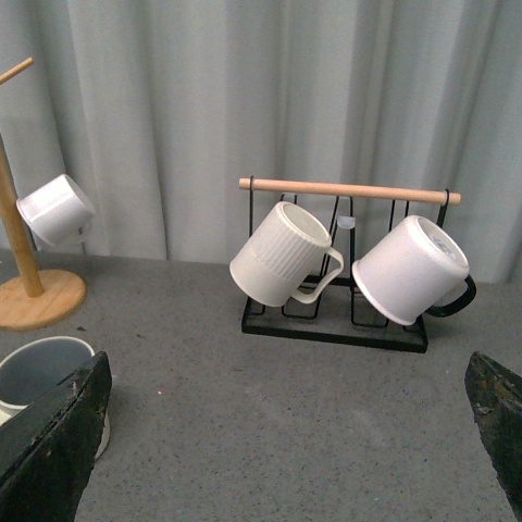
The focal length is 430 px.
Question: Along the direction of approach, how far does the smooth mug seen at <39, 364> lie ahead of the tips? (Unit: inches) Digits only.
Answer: 8.6

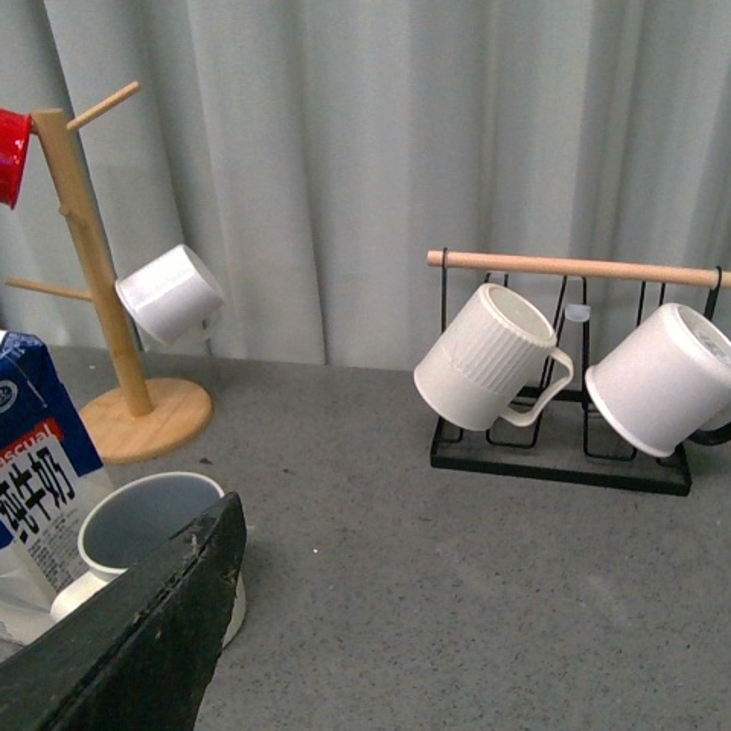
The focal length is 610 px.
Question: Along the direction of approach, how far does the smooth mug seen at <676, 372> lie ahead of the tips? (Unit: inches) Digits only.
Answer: 11.8

